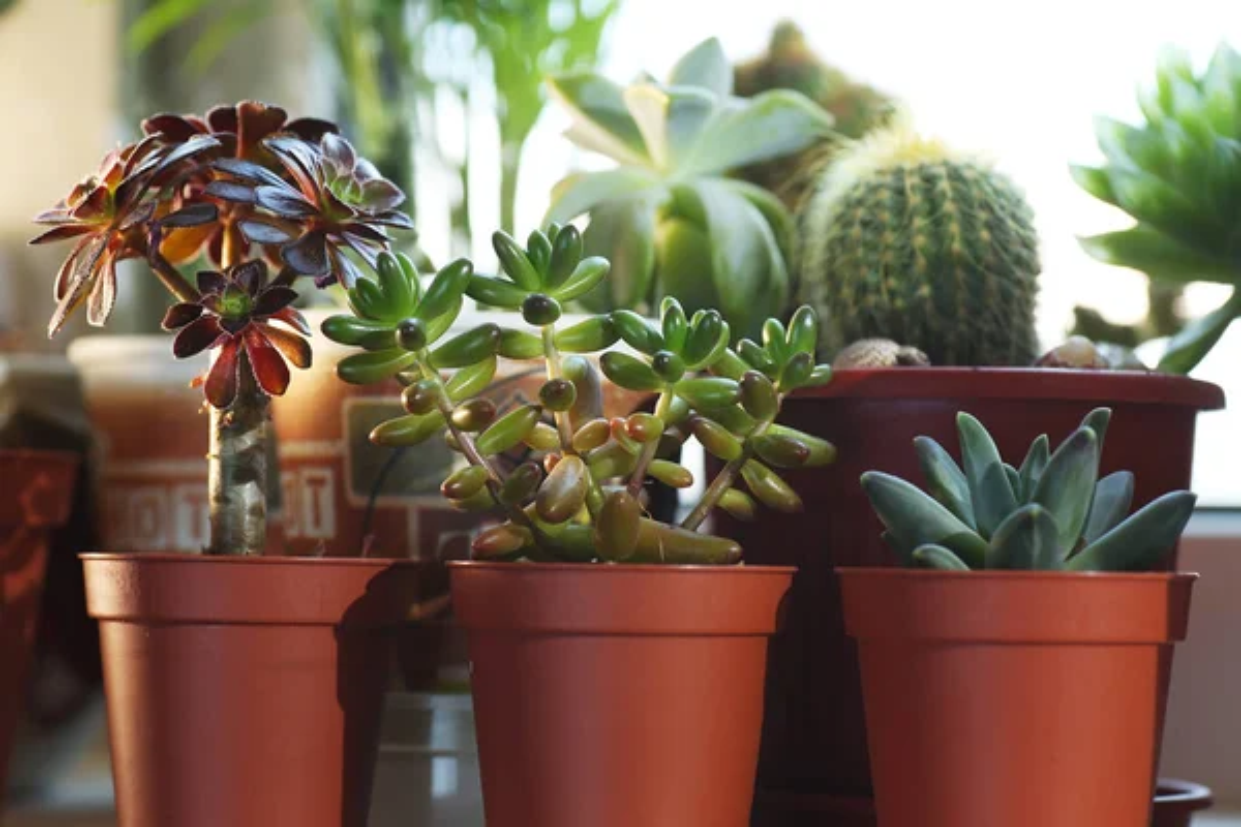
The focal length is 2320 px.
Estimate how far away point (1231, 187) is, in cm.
68.5
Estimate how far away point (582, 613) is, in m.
0.552
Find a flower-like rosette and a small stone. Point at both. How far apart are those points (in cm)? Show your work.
Flower-like rosette: pixel (317, 205), depth ≈ 58.4 cm
Small stone: pixel (880, 356), depth ≈ 65.4 cm
Gap in the image plane ≈ 15.4 cm
Depth gap = 65.4 − 58.4 = 7.0 cm
Distance = √(gap in the image plane² + depth gap²) = √(15.4² + 7.0²) = 16.9 cm
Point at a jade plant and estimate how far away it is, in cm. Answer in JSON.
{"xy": [571, 402], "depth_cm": 56.4}
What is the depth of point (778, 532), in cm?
64.6
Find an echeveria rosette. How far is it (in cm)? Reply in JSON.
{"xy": [1024, 507], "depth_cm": 54.2}
